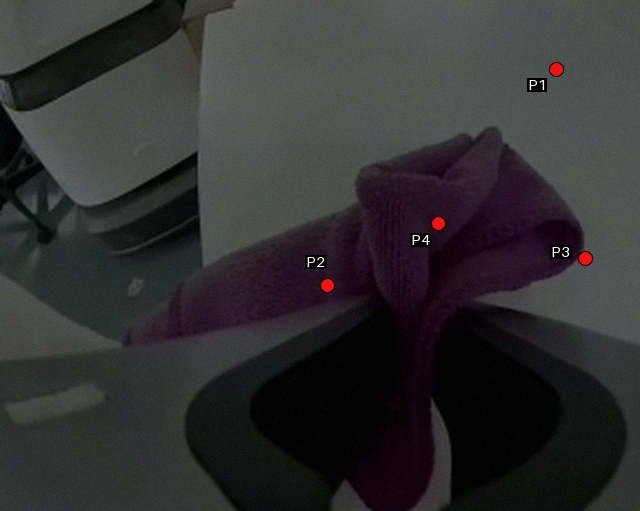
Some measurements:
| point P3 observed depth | 12.1 centimeters |
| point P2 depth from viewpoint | 11.7 centimeters |
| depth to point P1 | 16.9 centimeters |
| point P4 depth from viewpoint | 9.6 centimeters |
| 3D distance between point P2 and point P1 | 21.5 centimeters |
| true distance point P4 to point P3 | 8.4 centimeters |
